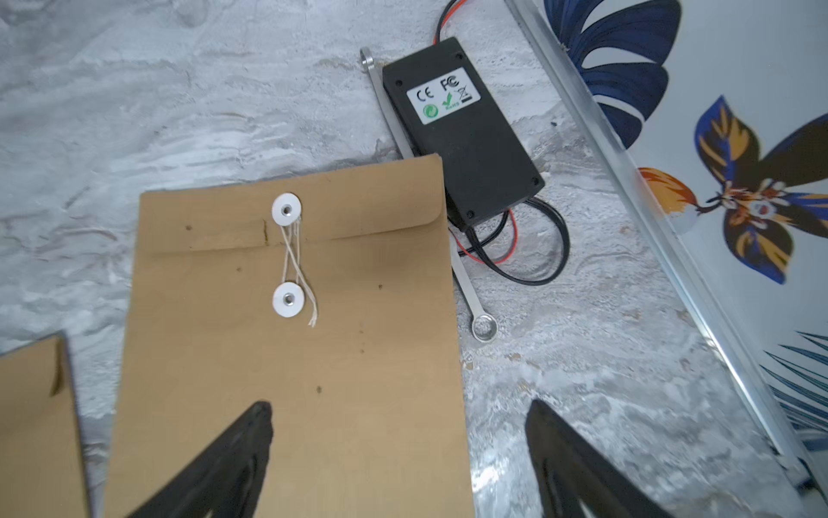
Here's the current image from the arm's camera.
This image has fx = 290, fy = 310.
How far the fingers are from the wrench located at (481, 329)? 13.8 cm, roughly.
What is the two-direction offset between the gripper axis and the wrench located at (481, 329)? Shift 5.9 cm to the right and 5.8 cm down.
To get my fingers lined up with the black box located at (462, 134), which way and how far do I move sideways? 4.5 cm to the right, more or less.
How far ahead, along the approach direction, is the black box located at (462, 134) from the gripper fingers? Roughly 17.9 cm.
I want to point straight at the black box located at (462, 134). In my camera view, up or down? Up, in the image.
